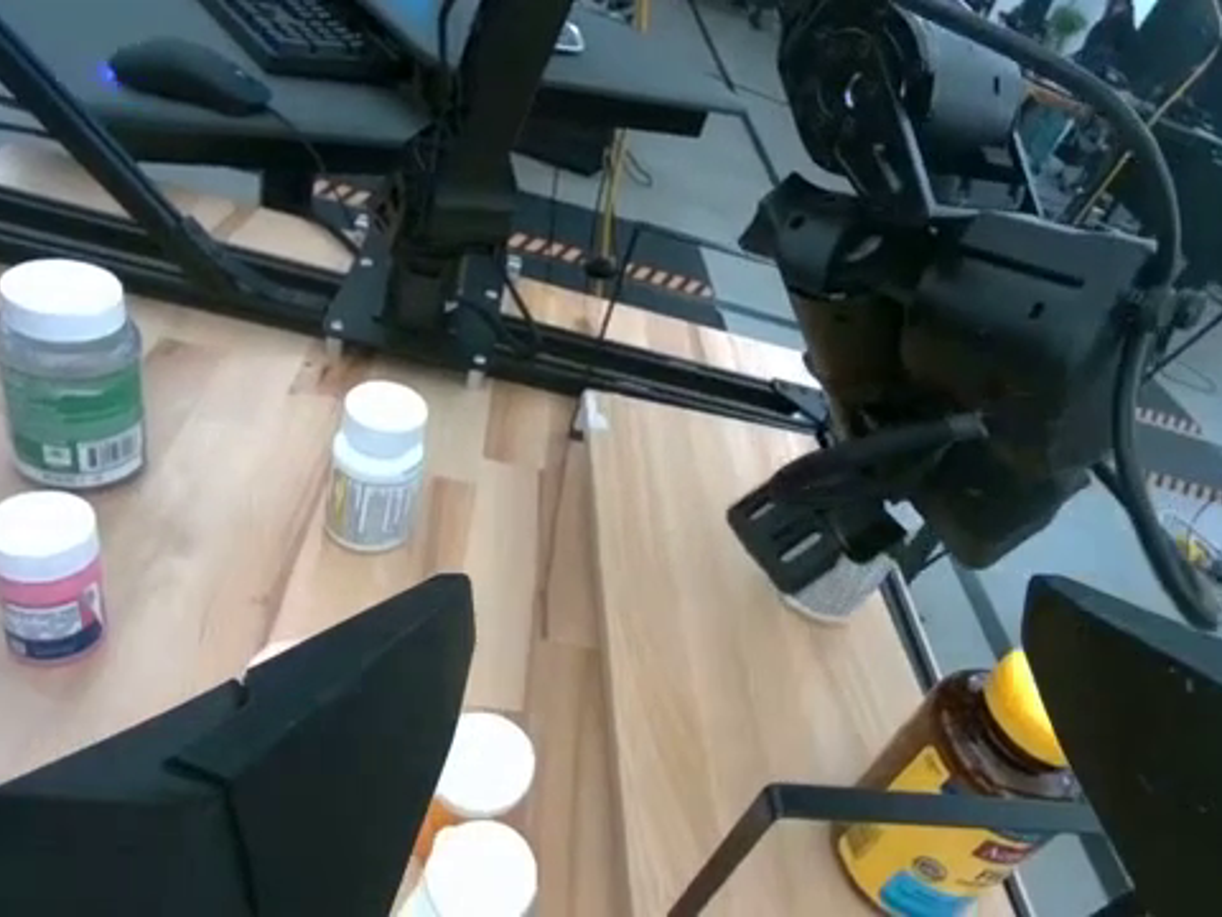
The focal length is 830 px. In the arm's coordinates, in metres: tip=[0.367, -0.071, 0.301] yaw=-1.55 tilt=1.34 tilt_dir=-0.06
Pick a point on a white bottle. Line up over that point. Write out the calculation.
White bottle: at (378, 447)
Going straight down, the gripper lands: below the picture
Offset right in the picture ≈ -0.111 m
Offset up in the picture ≈ 0.297 m
Picture right, in the arm's axes = (cos(yaw), sin(yaw)) = (cos(-1.55), sin(-1.55)) = (0.021, -1.000)
Picture up, in the arm's axes = (-sin(yaw), cos(yaw)) = (1.000, 0.021)
Move = offset right × picture right + offset up × picture up = -0.111 × (0.021, -1.000) + 0.297 × (1.000, 0.021) = (0.295, 0.117) m
Target = tip + move = (0.367, -0.071) + (0.295, 0.117) = (0.662, 0.046) m
Length of the move = √(0.295² + 0.117²) = 0.317 m
Lined up to begin with (within 0.02 m)? 0.317 ≥ 0.02, so no
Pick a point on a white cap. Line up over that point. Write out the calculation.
White cap: at (39, 526)
Going straight down, the gripper lands: below the picture
Offset right in the picture ≈ -0.220 m
Offset up in the picture ≈ 0.191 m
Picture right, in the arm's axes = (cos(yaw), sin(yaw)) = (cos(-1.55), sin(-1.55)) = (0.021, -1.000)
Picture up, in the arm's axes = (-sin(yaw), cos(yaw)) = (1.000, 0.021)
Move = offset right × picture right + offset up × picture up = -0.220 × (0.021, -1.000) + 0.191 × (1.000, 0.021) = (0.186, 0.224) m
Target = tip + move = (0.367, -0.071) + (0.186, 0.224) = (0.553, 0.153) m
Length of the move = √(0.186² + 0.224²) = 0.291 m
Lined up to begin with (within 0.02 m)? 0.291 ≥ 0.02, so no
